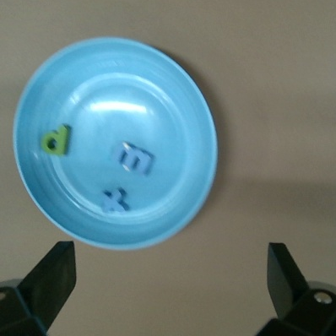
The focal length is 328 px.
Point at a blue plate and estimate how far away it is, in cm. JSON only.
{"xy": [115, 142], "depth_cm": 32.7}
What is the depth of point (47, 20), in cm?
32.6
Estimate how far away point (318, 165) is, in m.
0.306
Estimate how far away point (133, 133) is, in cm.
32.2
